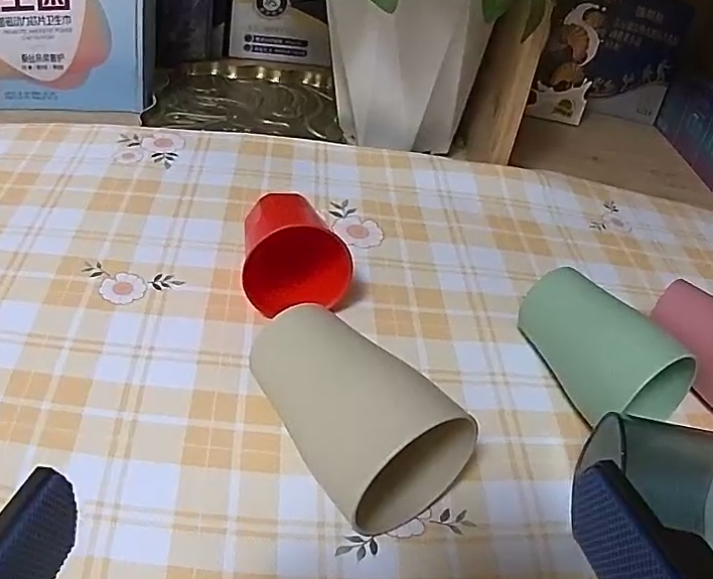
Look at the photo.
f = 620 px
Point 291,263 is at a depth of 38.5 centimeters.
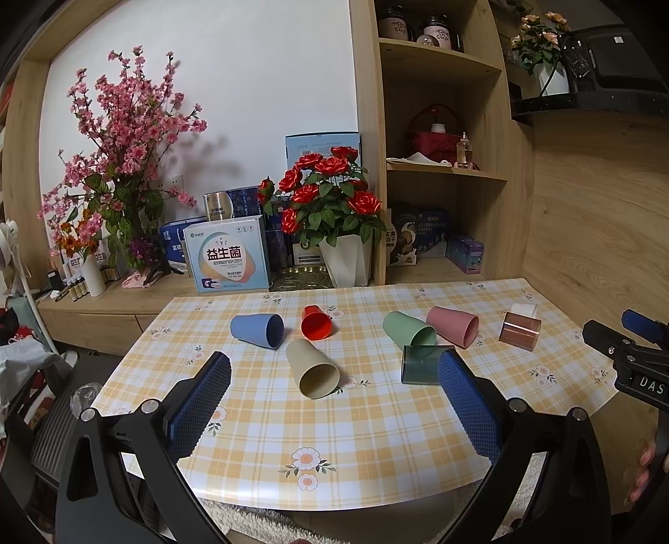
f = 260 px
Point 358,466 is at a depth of 27.6 centimeters.
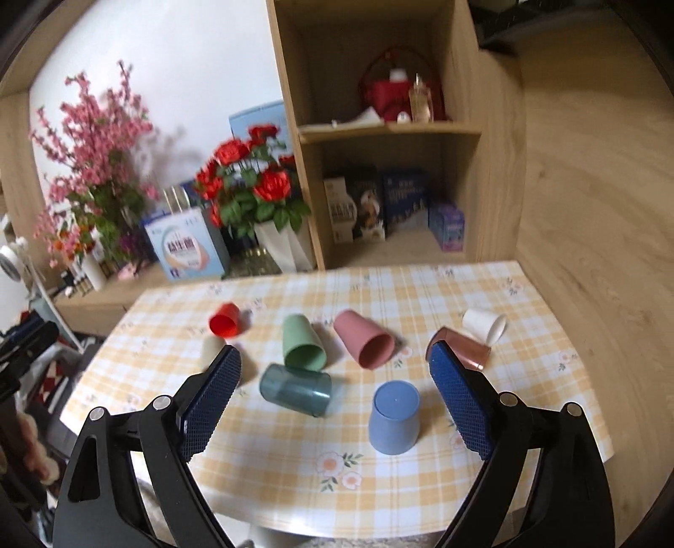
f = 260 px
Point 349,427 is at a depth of 33.4 centimeters.
